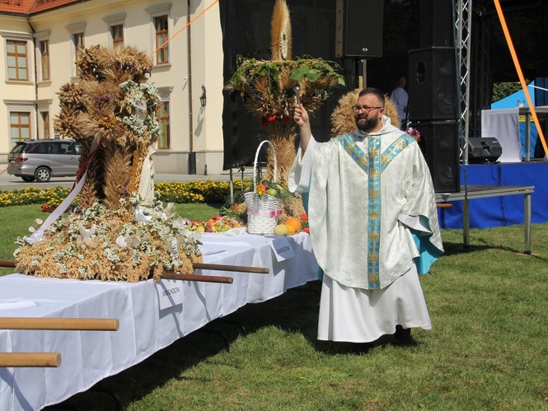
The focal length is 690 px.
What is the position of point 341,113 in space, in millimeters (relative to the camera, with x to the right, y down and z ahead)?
(661, -903, 6748)

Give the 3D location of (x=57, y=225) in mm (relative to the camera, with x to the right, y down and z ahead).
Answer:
(-1252, 114, 3952)

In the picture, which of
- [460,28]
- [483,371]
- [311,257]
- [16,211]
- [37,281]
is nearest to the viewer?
[37,281]

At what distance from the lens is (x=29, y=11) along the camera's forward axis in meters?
33.5

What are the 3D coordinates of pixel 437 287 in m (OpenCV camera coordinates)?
(1.65, 0.82, 6.97)

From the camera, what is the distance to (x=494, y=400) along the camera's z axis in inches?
158

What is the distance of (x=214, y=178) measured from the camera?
924 inches

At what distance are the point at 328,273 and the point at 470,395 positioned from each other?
123 centimetres

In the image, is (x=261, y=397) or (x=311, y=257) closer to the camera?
(x=261, y=397)

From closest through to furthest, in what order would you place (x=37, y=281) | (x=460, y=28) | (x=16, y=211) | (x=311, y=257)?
1. (x=37, y=281)
2. (x=311, y=257)
3. (x=460, y=28)
4. (x=16, y=211)

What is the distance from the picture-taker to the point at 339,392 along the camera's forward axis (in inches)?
163

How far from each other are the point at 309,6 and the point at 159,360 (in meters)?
8.12

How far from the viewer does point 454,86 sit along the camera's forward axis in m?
8.41

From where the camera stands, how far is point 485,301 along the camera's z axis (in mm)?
6389

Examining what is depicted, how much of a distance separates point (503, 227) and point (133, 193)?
8.13 metres

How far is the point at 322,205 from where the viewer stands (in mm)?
4882

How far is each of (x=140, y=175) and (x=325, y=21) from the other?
841 cm

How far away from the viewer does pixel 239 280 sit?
191 inches

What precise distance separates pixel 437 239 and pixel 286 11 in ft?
9.67

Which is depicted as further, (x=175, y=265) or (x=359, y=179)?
(x=359, y=179)

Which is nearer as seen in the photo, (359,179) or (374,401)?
(374,401)

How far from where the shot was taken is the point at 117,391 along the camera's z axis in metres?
4.11

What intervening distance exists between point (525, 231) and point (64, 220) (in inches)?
254
